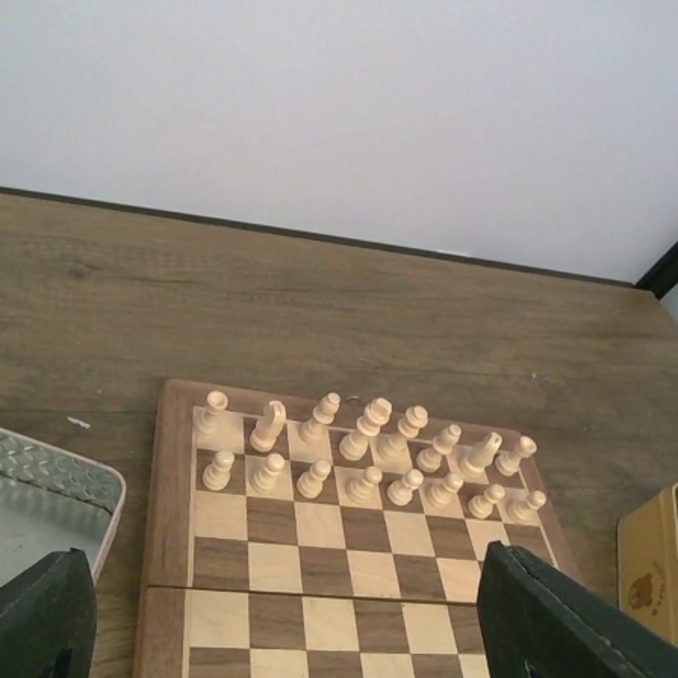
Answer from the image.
lateral and vertical end effector move to the board at column 226, row 659: Left by 3.0 cm, then down by 18.2 cm
end effector approach distance the board at column 226, row 659: 13.3 cm
